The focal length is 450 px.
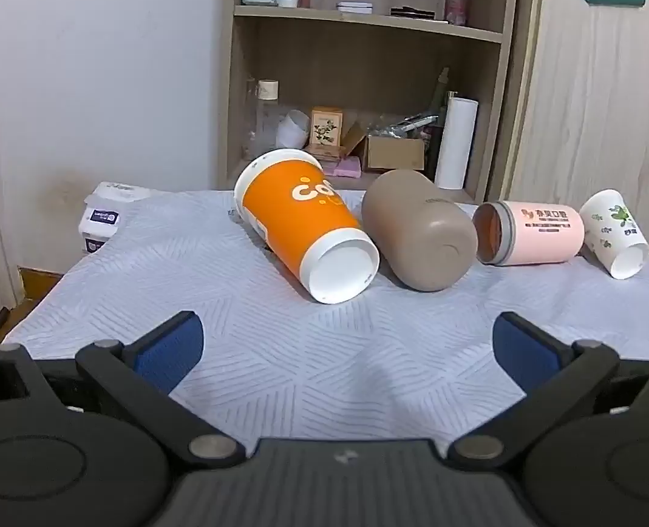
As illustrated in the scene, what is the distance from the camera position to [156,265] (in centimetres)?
36.1

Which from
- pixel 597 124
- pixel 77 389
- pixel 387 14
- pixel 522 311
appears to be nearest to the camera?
pixel 77 389

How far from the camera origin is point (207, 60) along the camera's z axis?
1.006 metres

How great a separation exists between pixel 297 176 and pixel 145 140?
2.966ft

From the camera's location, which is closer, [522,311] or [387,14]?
[522,311]

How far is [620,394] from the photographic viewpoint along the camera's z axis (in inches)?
3.21

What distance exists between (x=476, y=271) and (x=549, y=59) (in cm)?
45.0

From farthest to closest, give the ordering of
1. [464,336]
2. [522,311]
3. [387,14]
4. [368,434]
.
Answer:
[387,14], [522,311], [464,336], [368,434]

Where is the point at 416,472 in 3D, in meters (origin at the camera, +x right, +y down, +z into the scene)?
(0.012, 0.030, 0.058)

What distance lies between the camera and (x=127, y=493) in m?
0.052

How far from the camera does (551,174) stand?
0.702 m

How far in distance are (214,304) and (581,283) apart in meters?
0.330

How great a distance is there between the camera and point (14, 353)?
8.3 centimetres

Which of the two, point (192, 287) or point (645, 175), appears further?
point (645, 175)

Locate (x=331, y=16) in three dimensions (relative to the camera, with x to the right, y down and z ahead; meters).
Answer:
(0.008, -0.398, 0.654)

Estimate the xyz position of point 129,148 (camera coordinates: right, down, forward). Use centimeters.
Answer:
(-53.3, -30.0, 111.9)

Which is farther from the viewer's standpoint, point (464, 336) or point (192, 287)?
point (192, 287)

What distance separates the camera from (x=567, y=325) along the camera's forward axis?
1.059 feet

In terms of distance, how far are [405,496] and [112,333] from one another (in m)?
0.271

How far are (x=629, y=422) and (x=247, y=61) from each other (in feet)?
2.892

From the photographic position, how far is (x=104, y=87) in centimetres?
104.0

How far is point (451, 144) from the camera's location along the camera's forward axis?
809mm

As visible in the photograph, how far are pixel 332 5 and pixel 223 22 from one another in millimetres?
324
